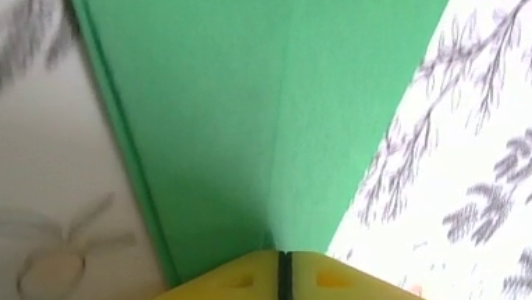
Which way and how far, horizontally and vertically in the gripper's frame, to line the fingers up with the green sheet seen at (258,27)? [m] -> left 0.004, up 0.043
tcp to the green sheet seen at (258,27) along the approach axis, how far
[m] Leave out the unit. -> 0.008
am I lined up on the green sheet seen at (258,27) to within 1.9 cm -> No.
